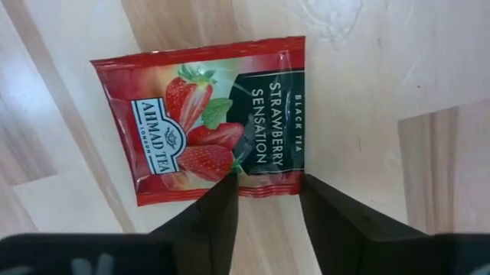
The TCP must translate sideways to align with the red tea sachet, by 0.023 metres to the left.
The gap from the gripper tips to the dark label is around 0.034 metres.
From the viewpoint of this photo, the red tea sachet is 0.080 metres away.
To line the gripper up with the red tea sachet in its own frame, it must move 0.032 metres up.
